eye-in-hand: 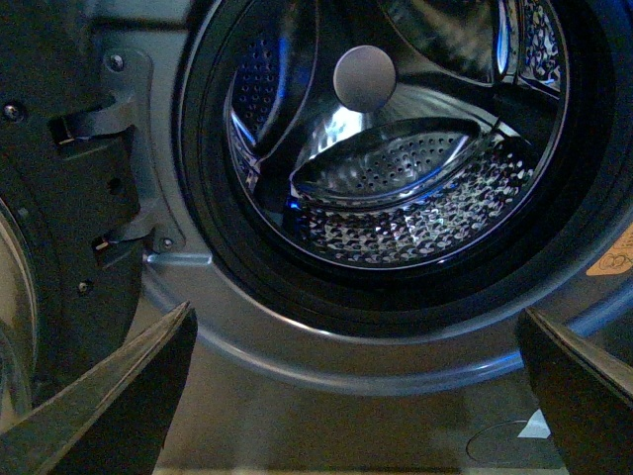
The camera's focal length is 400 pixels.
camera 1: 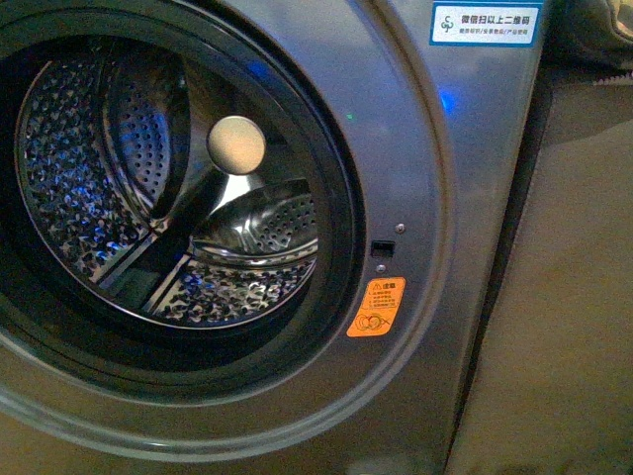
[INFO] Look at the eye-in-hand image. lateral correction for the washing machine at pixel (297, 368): left
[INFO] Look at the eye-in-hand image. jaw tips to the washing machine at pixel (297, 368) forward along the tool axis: 22 centimeters
